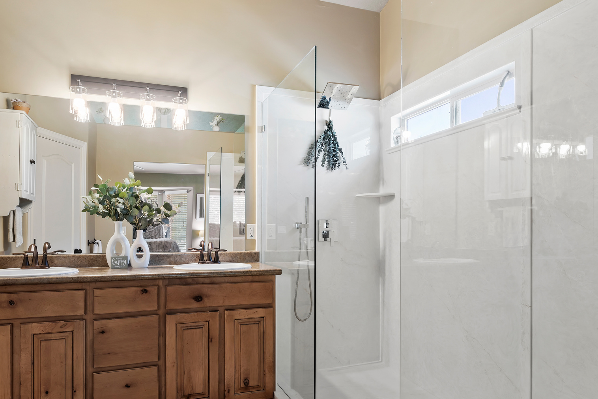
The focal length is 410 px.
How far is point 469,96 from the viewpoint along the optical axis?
4.17 ft

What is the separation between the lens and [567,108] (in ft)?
3.50

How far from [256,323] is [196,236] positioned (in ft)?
2.49

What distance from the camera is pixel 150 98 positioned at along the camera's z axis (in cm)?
269

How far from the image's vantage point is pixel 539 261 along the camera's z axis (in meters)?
1.10

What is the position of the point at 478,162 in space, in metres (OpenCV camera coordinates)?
(0.54, -0.11, 1.25)

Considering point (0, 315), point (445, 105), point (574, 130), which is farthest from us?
point (0, 315)

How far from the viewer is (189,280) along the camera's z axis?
7.14ft

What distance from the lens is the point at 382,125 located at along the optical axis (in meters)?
3.26

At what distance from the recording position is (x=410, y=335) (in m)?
1.54

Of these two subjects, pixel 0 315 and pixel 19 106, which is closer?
pixel 0 315

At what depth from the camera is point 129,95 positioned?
2.65 m

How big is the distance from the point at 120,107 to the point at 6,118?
2.05 ft

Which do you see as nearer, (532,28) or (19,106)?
(532,28)

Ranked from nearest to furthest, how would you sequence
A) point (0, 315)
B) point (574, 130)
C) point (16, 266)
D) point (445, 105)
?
point (574, 130) → point (445, 105) → point (0, 315) → point (16, 266)

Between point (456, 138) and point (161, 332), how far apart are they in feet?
5.63

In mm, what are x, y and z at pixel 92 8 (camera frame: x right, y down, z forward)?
(-1299, -1194, 2593)

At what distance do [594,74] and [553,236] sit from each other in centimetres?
41

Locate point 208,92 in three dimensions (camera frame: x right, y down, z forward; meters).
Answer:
(-0.63, -0.73, 2.84)

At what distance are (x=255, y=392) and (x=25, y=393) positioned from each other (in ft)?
3.77

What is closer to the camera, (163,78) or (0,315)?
(0,315)

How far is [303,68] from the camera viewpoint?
229 cm

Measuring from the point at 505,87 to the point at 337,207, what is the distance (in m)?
1.97
